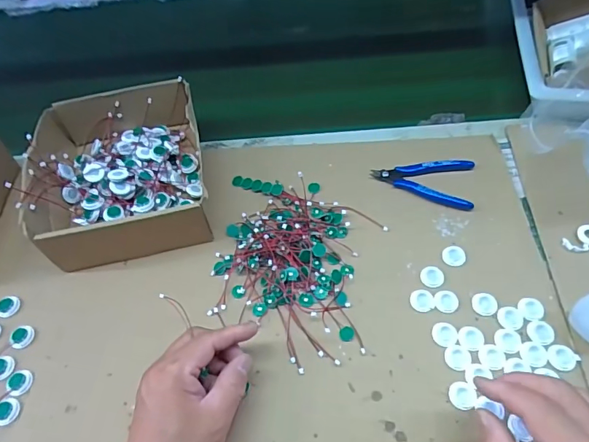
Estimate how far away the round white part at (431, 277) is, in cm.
45.1
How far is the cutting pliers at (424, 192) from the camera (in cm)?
51.7
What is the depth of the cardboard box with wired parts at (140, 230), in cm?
52.2
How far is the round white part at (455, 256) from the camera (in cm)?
46.2
